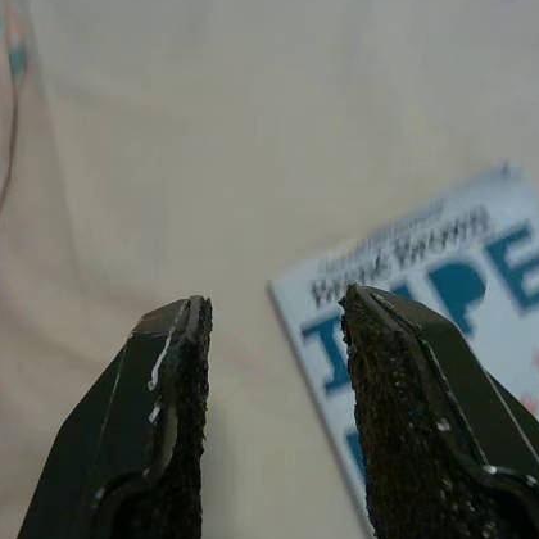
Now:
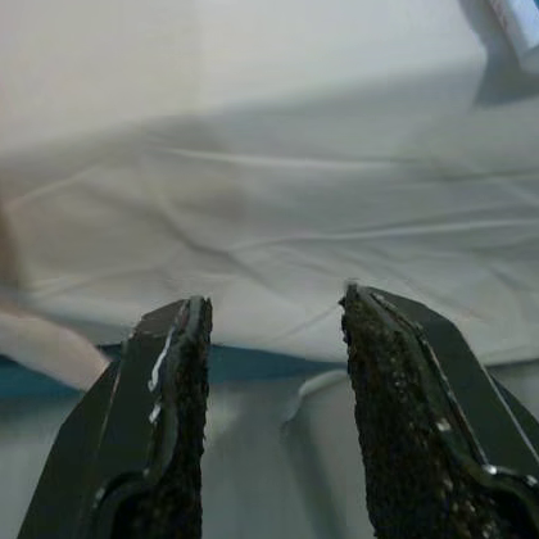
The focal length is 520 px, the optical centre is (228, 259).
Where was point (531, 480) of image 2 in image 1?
on the gripper
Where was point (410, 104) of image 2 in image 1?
out of view
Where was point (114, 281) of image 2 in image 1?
out of view
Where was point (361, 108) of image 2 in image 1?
out of view
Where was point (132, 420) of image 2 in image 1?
on the gripper
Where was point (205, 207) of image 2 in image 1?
out of view
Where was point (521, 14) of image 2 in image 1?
out of view
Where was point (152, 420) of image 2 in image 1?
on the gripper
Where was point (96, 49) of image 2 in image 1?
out of view
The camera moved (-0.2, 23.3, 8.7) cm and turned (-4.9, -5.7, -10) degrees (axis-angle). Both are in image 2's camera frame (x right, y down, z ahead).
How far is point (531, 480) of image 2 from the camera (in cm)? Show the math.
Match in image 1: it moves with the camera, so can't triangulate
Estimated depth ≈ 5.8 cm
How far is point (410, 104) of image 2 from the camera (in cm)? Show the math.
Match in image 1: out of view, so can't triangulate
Estimated depth ≈ 15.7 cm
